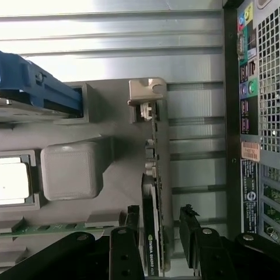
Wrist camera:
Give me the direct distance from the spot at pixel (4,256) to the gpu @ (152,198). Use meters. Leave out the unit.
0.185
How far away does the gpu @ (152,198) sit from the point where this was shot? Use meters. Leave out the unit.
0.184
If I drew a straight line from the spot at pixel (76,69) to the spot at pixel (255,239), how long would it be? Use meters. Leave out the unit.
0.238
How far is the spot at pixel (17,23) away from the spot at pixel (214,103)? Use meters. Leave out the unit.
0.237
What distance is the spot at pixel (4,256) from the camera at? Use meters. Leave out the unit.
0.248
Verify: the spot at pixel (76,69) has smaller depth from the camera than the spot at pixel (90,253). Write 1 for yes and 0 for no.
0
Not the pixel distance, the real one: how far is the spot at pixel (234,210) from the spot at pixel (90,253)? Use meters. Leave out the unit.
0.202
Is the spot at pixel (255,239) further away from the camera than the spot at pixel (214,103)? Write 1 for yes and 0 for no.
0
